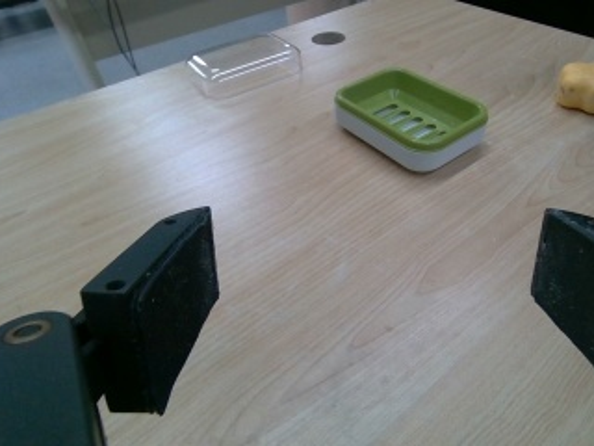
### Would you say the point at [271, 106] or the point at [292, 281] is farther from the camera?
point at [271, 106]

### the point at [481, 205] or the point at [156, 86] nearer to camera
point at [481, 205]

### Depth ordering question: the point at [0, 274] in front of the point at [52, 164] relative to the camera? Return a boolean.
true

### From this vantage point, how far off is the point at [73, 290]? (Unit: centimeters) Digits only.
30.3

### The point at [481, 205] from the point at [156, 86], distance? (Unit: centimeters) Digits only.
42.7

### Using depth, how far is the point at [292, 281] from the point at [52, 164]? (Unit: centimeters) Digits only.
29.7

